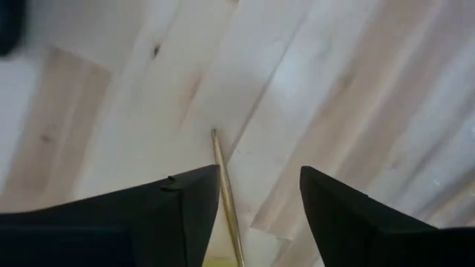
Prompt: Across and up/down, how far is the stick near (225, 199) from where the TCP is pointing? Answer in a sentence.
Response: Move the gripper 0.021 m left and 0.061 m down.

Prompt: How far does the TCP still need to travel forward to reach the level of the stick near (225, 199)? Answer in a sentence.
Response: It's 0.066 m.

